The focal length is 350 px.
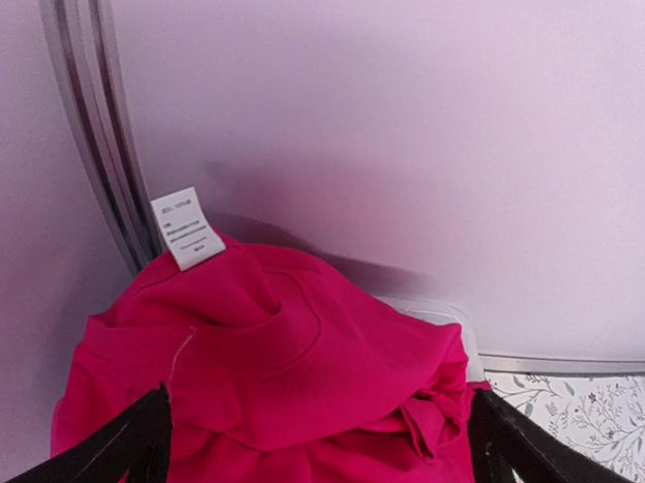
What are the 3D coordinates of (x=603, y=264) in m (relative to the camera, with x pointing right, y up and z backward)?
(0.281, -0.024, -0.277)

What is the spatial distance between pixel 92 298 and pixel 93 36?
205mm

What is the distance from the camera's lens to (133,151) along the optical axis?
242mm

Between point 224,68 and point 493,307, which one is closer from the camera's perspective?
point 224,68

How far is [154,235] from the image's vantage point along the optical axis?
12.40 inches

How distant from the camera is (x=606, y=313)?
34.5 cm

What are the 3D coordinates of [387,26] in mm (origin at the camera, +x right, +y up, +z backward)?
(34, 112, -159)

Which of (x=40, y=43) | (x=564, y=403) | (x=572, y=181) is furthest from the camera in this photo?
(x=564, y=403)

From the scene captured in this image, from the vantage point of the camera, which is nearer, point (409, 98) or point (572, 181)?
point (409, 98)

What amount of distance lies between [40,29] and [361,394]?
260 mm

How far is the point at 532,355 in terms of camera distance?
0.444 metres

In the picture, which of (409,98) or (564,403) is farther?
(564,403)

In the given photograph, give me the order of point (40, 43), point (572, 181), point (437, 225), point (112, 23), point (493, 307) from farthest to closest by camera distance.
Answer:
point (493, 307), point (437, 225), point (572, 181), point (112, 23), point (40, 43)

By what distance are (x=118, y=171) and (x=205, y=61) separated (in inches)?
4.72

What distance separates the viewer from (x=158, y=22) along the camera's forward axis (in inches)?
6.47

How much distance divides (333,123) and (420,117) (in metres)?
0.054

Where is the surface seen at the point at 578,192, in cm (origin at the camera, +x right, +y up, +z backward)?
(19.6, 3.6, -22.0)

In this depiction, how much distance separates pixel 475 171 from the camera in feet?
0.732

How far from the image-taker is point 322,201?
0.873ft

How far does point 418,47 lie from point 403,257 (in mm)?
184

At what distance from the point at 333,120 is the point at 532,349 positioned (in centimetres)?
43.3

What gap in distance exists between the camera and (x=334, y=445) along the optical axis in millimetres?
165

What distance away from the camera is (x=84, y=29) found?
148mm
